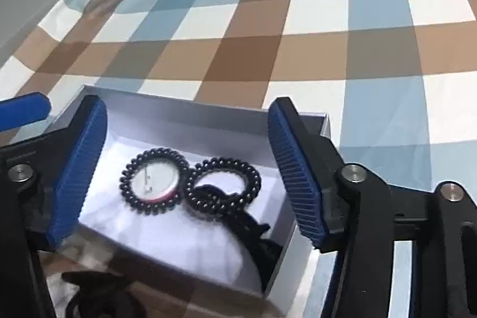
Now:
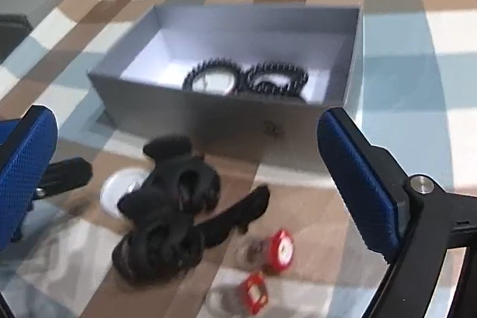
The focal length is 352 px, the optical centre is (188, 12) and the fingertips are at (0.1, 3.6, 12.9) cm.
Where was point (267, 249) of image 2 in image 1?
out of view
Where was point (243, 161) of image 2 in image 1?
[173, 295]
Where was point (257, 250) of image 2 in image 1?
out of view
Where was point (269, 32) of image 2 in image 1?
[220, 129]
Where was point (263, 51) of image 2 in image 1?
[213, 144]
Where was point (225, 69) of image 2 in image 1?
[169, 161]
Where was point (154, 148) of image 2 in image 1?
[76, 277]
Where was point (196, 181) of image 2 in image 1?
[117, 313]
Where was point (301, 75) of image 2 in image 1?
[254, 179]
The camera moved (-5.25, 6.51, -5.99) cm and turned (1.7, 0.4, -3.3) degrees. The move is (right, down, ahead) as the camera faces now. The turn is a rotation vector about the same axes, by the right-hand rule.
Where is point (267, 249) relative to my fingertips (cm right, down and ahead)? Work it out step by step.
Same point in image 1: out of view, so can't triangulate
Depth ≈ 14.3 cm
Right of the camera ≈ 3.9 cm
Down from the camera ≈ 11.8 cm
From the fingertips = (right, down, depth) − fingertips = (3.9, 11.8, 14.3) − (0.1, 3.6, 12.9) = (3.8, 8.2, 1.4) cm
Between the fingers? no
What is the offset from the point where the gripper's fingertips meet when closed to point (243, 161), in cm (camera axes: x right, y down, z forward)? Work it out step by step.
Same point in image 1: (173, 295)
Lens distortion: too large to triangulate
Depth ≈ 21.9 cm
Right of the camera ≈ 3.7 cm
Down from the camera ≈ 10.0 cm
From the fingertips = (right, down, depth) − fingertips = (3.7, 10.0, 21.9) − (0.1, 3.6, 12.9) = (3.6, 6.4, 9.0) cm
Between the fingers? no
